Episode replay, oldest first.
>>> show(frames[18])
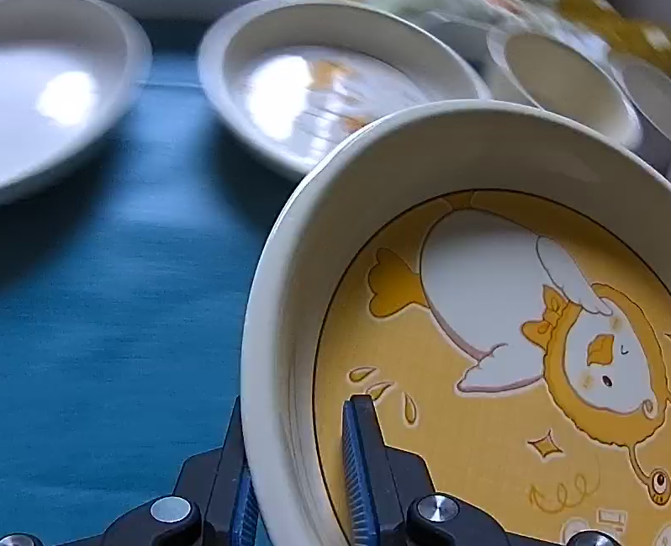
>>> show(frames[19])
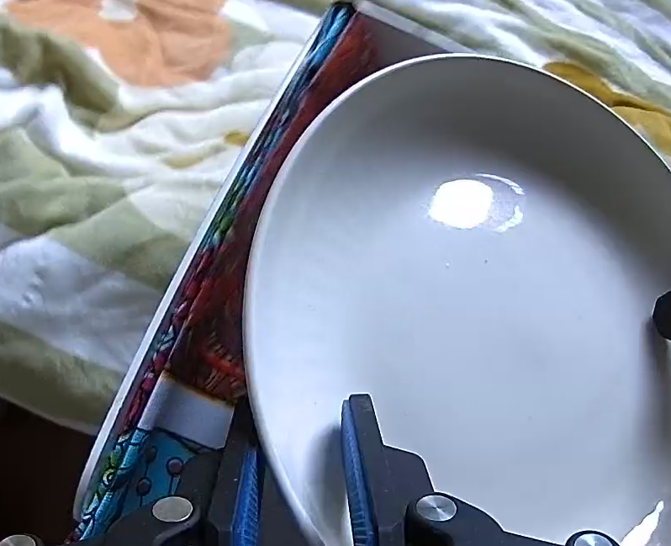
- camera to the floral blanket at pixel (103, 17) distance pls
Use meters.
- about 0.430 metres
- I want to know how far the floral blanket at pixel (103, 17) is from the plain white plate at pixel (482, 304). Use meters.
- about 0.467 metres
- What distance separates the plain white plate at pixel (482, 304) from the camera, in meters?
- about 0.155 metres
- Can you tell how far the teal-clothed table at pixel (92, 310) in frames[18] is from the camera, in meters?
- about 0.209 metres
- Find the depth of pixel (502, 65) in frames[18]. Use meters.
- about 0.286 metres
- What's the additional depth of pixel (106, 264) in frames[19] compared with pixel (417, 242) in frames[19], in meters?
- about 0.174 metres
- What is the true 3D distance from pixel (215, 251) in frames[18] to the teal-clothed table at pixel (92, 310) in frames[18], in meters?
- about 0.064 metres
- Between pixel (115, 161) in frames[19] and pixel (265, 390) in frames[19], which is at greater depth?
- pixel (115, 161) in frames[19]
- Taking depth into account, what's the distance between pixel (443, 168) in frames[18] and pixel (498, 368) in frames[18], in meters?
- about 0.065 metres
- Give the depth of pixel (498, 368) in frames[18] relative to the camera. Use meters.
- about 0.148 metres
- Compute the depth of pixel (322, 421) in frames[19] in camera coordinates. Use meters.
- about 0.119 metres
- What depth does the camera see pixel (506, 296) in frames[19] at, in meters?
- about 0.158 metres
